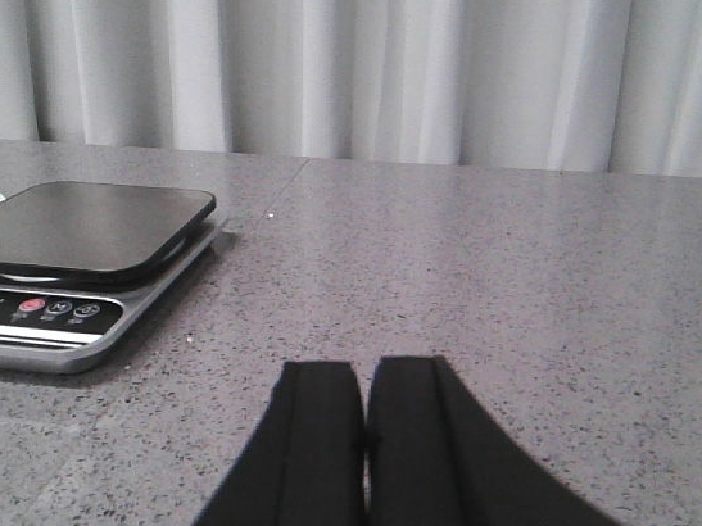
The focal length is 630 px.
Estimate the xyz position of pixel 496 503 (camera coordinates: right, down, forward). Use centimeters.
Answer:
(1.5, 2.5, 6.8)

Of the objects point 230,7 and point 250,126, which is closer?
point 230,7

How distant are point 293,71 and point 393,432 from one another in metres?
0.68

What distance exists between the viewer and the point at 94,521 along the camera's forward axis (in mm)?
232

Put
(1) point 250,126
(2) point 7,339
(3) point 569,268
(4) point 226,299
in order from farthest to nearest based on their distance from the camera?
1. (1) point 250,126
2. (3) point 569,268
3. (4) point 226,299
4. (2) point 7,339

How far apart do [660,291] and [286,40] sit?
0.48 meters

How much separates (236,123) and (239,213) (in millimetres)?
237

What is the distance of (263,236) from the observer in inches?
19.38

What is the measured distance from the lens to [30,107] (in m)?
0.76

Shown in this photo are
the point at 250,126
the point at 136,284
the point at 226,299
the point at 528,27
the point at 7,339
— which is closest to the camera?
the point at 7,339

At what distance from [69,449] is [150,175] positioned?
422 mm

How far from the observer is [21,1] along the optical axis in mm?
715

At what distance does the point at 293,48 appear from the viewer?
2.329 ft

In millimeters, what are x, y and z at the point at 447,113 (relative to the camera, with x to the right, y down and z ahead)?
(108, -167, 700)

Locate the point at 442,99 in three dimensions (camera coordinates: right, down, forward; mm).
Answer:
(101, -181, 693)

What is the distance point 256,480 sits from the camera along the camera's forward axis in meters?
0.08

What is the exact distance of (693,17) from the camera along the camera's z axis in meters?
0.64

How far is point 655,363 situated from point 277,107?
529 mm

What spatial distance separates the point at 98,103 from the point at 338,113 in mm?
282

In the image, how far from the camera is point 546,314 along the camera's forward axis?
0.39 m

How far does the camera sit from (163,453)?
265mm

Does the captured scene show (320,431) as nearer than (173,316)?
Yes

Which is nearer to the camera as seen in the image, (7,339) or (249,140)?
(7,339)
